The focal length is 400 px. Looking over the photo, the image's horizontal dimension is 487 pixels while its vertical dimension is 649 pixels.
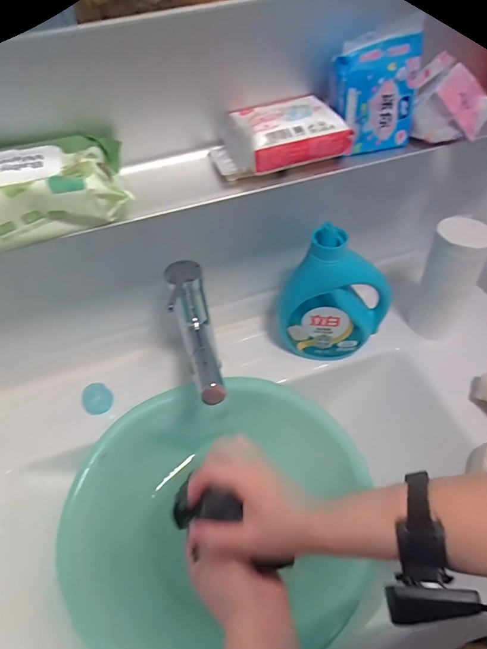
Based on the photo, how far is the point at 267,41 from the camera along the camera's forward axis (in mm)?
407

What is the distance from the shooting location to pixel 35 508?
542 millimetres

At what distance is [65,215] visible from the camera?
33.7 centimetres

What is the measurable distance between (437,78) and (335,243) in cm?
19.0

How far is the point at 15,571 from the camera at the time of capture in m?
0.492

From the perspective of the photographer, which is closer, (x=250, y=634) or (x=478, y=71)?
(x=250, y=634)

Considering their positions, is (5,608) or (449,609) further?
(5,608)

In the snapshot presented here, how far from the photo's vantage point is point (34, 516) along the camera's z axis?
0.536 meters

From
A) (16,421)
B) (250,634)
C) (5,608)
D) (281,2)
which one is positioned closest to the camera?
(250,634)

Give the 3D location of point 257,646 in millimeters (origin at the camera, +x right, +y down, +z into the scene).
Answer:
(10, 238, 294)

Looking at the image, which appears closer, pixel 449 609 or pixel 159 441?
pixel 449 609

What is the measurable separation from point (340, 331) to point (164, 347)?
26.9 centimetres

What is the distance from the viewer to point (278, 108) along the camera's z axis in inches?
15.56

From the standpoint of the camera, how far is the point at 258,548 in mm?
350

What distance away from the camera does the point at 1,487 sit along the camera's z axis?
554 millimetres

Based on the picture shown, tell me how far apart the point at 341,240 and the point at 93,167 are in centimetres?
29.0

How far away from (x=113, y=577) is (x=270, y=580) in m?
0.253

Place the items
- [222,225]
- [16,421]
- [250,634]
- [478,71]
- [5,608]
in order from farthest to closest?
[222,225] → [16,421] → [478,71] → [5,608] → [250,634]

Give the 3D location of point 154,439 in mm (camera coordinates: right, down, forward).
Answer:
(-131, 169, 586)

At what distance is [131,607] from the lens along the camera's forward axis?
489mm

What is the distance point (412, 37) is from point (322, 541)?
1.454 feet

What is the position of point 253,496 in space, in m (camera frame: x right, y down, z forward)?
(0.009, 0.154, 0.357)

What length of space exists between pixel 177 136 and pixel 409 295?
17.93 inches
